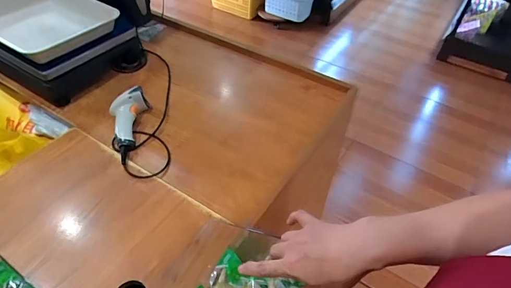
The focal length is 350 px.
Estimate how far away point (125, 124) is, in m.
0.763
